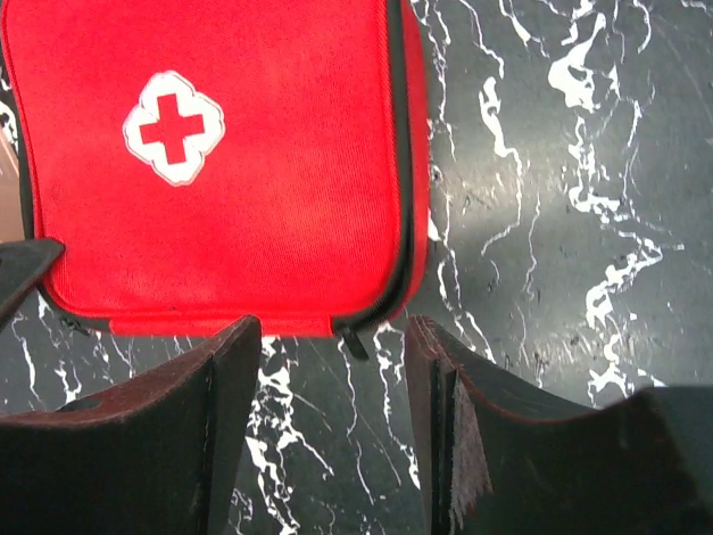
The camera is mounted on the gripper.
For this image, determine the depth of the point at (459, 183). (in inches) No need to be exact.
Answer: 12 inches.
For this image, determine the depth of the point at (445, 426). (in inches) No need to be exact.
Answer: 3 inches.
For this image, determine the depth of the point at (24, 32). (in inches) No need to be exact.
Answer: 11 inches.
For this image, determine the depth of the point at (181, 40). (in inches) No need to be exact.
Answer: 10 inches.
